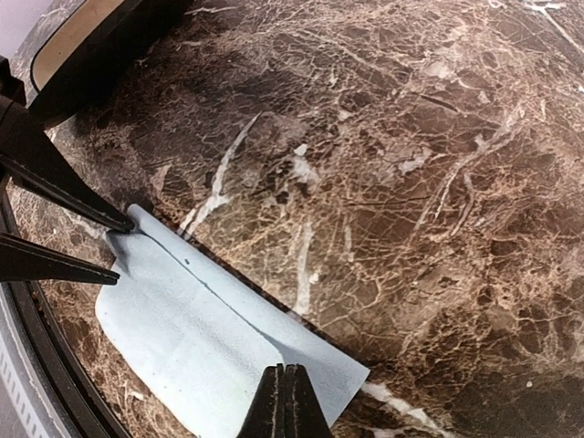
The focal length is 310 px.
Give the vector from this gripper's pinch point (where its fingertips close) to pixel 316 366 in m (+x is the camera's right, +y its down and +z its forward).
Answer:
(0.012, 0.004, 0.017)

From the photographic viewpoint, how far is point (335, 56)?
5.54 inches

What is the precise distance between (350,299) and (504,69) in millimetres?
128

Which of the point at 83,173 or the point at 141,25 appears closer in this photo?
the point at 141,25

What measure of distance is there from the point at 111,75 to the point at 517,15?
0.874 ft

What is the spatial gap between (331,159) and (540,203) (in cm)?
9.1

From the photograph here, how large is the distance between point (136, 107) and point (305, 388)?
7.46 inches

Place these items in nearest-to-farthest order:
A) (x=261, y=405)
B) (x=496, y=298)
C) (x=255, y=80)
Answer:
(x=261, y=405) → (x=496, y=298) → (x=255, y=80)

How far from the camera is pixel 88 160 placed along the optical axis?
0.188 meters

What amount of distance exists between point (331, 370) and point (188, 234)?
0.088 metres

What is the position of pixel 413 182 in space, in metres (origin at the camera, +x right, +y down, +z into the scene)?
(0.051, -0.015, 0.116)

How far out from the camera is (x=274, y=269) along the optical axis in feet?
0.416

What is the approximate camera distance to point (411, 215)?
0.114 m

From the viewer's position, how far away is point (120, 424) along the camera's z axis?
0.441 ft

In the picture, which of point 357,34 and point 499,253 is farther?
point 357,34

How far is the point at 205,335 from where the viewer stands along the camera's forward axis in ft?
0.419

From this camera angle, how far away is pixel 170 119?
6.58 inches

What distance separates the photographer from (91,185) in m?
0.180

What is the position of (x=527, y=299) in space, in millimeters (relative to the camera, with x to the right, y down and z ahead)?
(92, 30, 91)

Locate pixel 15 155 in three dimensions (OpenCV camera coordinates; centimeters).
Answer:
(-9.8, -2.3, 8.4)

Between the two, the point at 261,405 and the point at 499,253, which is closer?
the point at 261,405

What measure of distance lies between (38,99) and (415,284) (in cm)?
23.9

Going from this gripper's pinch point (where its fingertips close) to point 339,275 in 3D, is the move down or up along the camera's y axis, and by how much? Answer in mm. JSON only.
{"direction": "up", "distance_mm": 31}

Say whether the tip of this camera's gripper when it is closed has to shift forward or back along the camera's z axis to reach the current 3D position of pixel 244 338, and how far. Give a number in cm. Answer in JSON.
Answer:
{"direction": "forward", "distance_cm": 2.8}

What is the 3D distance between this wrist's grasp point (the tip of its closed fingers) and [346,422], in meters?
0.037

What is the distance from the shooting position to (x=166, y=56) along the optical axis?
0.185 metres

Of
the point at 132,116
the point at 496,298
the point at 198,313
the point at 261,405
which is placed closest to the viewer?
the point at 261,405
